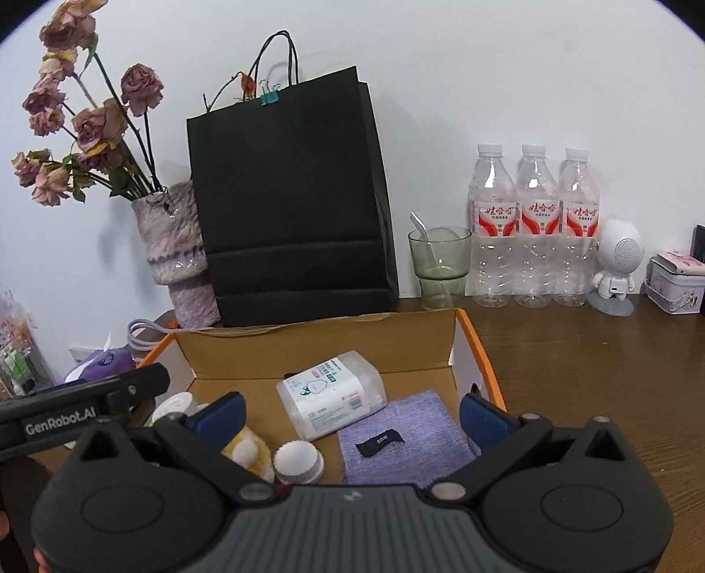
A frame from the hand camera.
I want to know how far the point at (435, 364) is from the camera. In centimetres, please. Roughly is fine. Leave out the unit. 33
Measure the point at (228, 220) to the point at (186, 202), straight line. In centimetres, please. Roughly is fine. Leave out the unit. 10
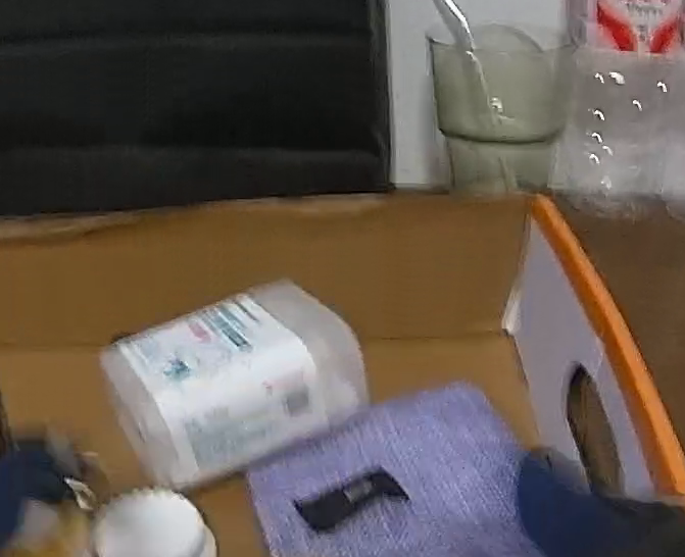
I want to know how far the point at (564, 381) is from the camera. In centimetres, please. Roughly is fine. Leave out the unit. 27
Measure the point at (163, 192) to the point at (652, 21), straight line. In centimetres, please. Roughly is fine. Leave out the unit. 29
